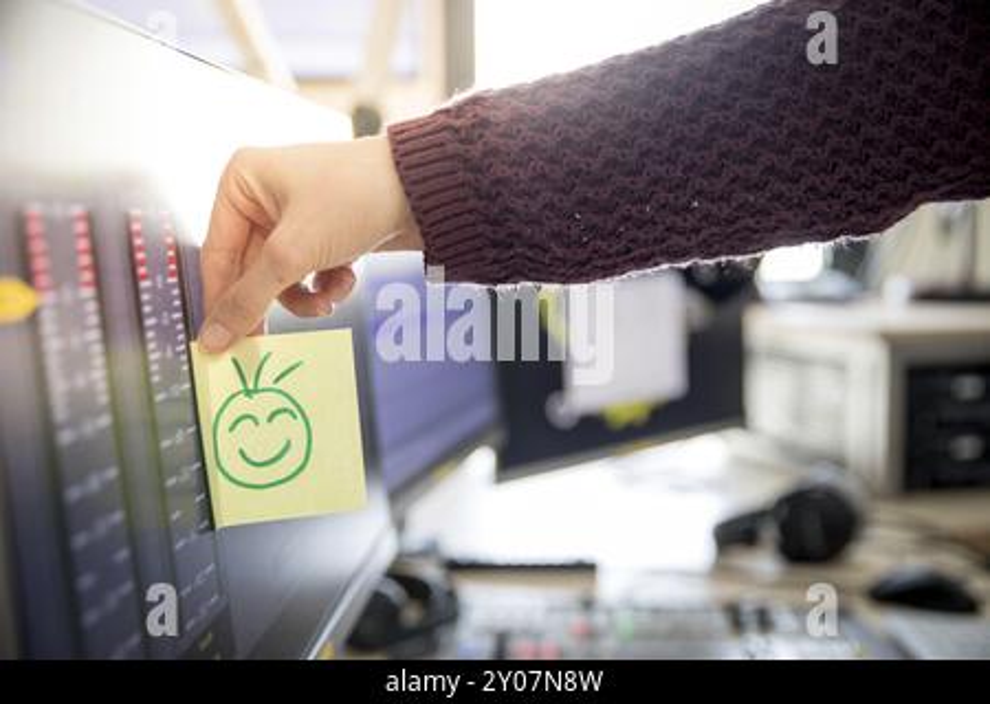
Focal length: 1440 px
The estimated width of the sticky note at (x=280, y=427) is three inches.
In the real world, the longest dimension of the knitted sleeve cuff is about three inches.
